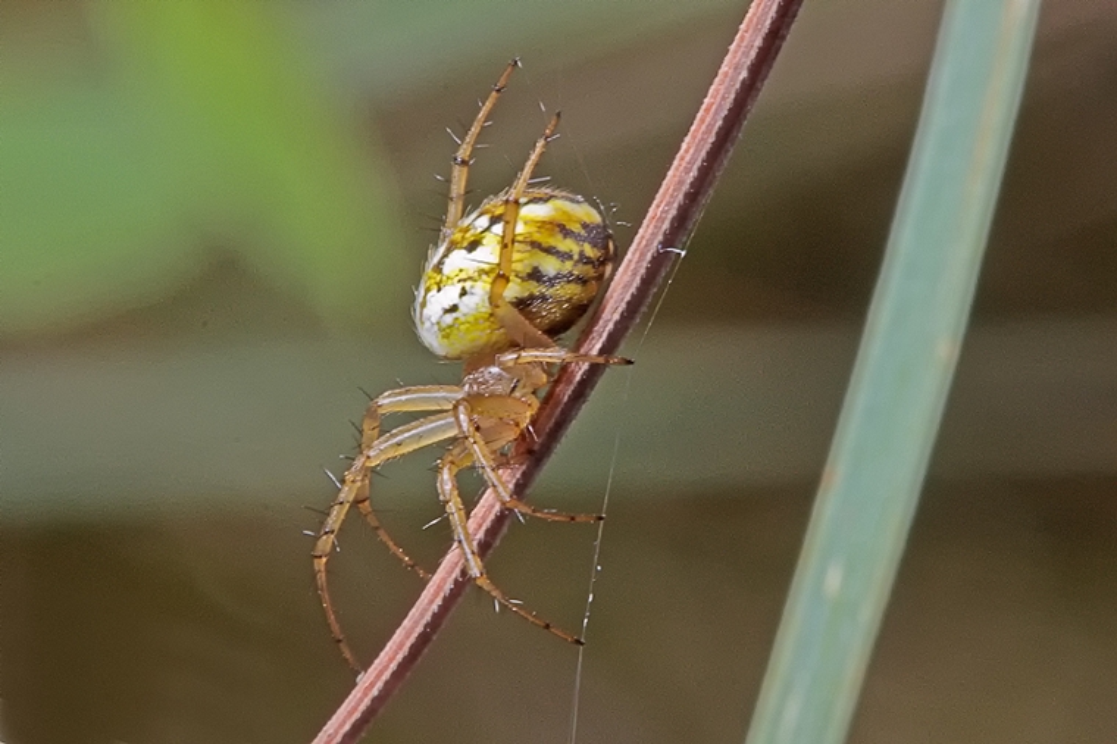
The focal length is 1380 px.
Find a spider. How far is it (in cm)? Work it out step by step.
Pixel: (494, 341)
Edge pixels: (357, 668), (556, 116)
Apparent span = √((556 − 357)² + (668 − 116)²) = 587 px
Real span ≈ 1.0 cm
Depth = focal length × real span ÷ apparent span = 1380 × 1.0 ÷ 587 = 2.4 cm
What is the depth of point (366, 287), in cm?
3.3
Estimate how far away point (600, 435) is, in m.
0.03
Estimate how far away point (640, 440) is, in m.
0.03
